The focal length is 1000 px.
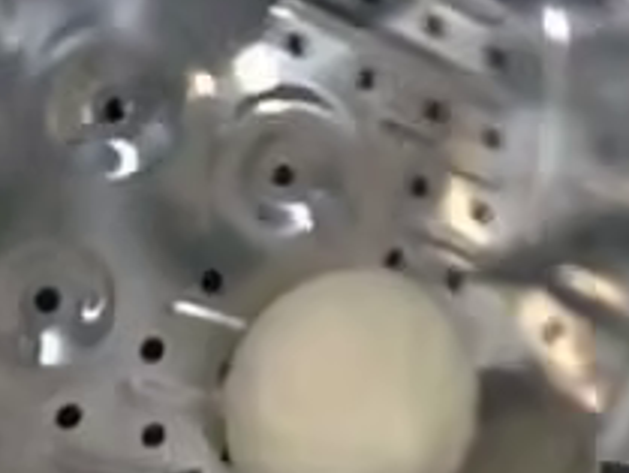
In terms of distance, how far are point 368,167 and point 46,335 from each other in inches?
4.02

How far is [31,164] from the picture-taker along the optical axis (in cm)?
25.4

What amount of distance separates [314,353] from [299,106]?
0.072 metres

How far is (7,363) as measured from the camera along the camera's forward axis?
10.17 inches

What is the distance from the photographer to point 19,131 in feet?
0.824

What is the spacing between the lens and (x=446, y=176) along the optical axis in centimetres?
30.2

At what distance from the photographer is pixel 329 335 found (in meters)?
0.257

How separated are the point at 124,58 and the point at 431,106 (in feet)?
0.305

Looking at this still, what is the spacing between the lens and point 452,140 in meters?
0.302

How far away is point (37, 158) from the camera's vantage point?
0.254m

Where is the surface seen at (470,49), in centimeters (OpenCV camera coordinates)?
(4.8, -5.7, 30.1)

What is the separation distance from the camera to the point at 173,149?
26.8 centimetres

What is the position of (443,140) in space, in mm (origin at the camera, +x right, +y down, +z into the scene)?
(40, -29, 301)

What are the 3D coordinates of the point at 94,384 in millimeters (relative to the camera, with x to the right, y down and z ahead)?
(-59, 40, 268)

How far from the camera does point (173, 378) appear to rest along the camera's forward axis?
0.907 feet
